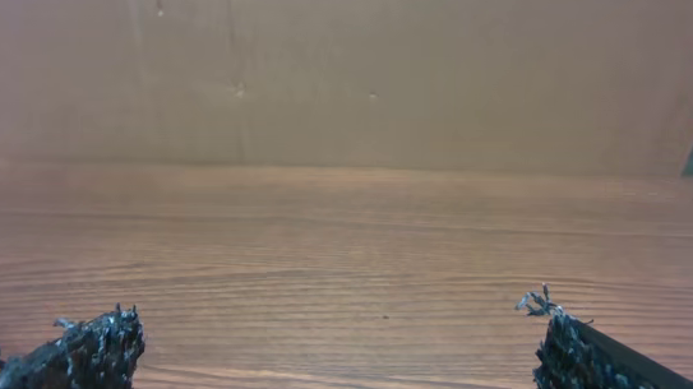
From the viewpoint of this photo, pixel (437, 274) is 0.40m away.
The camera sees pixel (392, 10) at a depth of 0.54m.
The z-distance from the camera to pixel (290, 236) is 0.46m.
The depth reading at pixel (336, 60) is 0.57m.
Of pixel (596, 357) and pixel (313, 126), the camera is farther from pixel (313, 126).
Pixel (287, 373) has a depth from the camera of 0.30m.
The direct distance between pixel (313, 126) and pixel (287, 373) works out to 0.39m.
